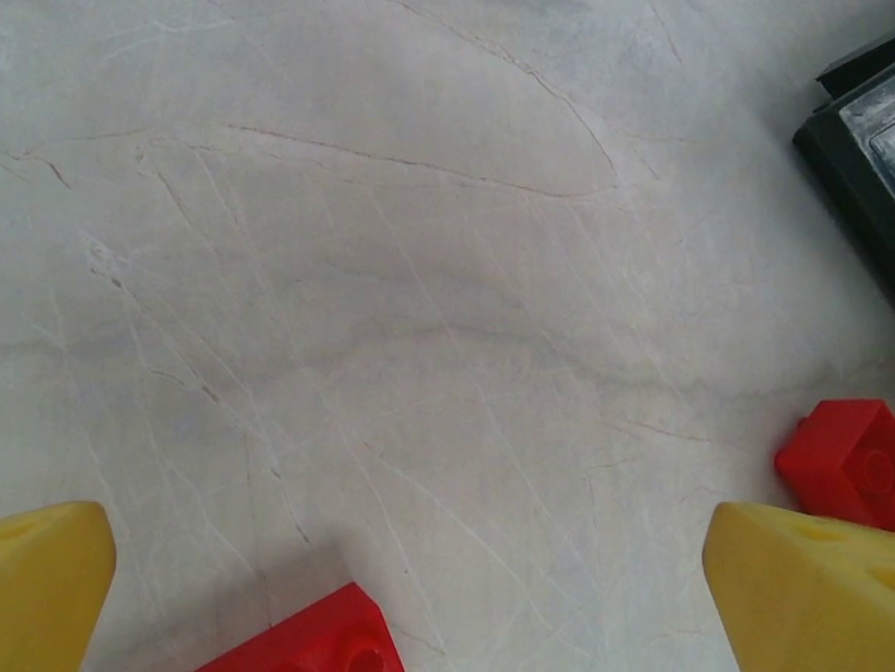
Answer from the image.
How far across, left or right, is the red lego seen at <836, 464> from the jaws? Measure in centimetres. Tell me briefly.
That's 12.5 cm right.

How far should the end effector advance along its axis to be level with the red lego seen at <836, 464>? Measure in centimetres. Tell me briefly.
Looks like 6.5 cm.

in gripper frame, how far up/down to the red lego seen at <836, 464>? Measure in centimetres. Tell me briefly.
It's 4.2 cm down.

